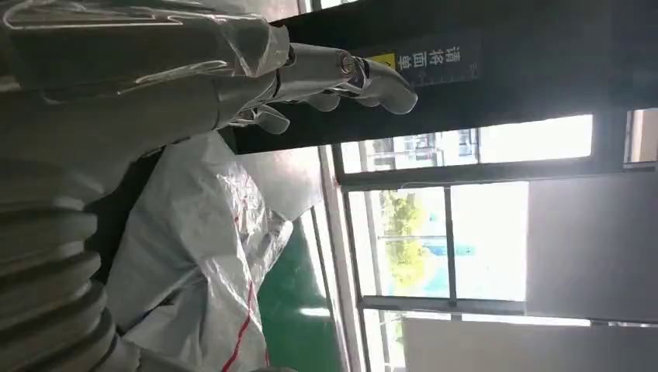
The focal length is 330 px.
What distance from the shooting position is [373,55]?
1.174 ft

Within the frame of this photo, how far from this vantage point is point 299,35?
381 millimetres

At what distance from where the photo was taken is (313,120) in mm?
400
